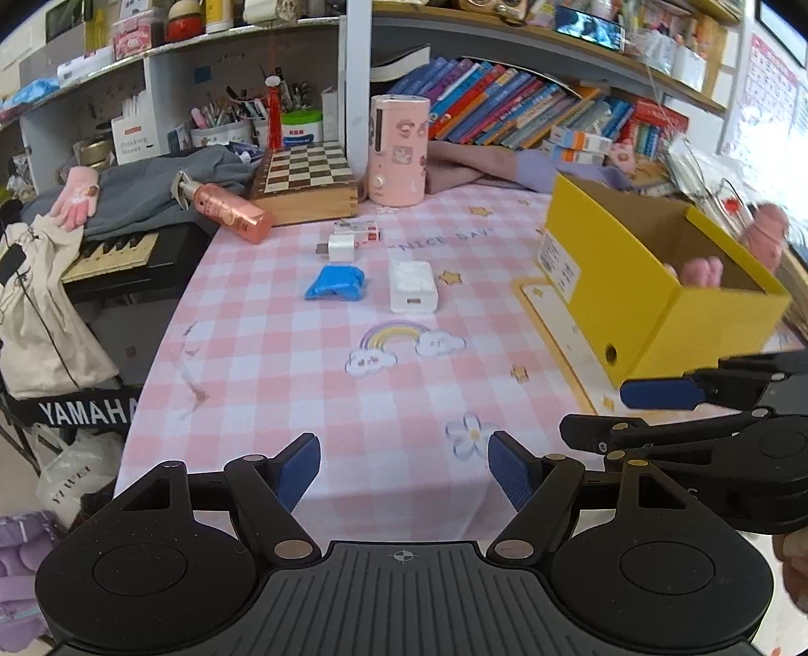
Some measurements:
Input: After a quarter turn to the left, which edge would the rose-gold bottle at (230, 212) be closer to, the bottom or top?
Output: bottom
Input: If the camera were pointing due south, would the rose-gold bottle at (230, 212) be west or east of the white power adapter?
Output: east
